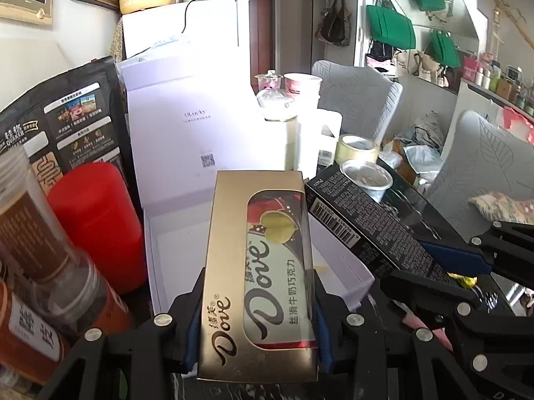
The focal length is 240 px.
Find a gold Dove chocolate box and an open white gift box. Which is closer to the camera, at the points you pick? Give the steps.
Gold Dove chocolate box: pixel (257, 272), depth ≈ 9.1 cm
Open white gift box: pixel (175, 244), depth ≈ 33.8 cm
Comparison: 9.1 < 33.8
Closer: gold Dove chocolate box
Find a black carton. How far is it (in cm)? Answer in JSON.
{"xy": [359, 221], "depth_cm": 11.5}
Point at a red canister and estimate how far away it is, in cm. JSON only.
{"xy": [95, 217], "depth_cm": 19.8}
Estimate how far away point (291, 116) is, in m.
0.40
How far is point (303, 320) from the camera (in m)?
0.08
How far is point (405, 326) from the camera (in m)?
0.23
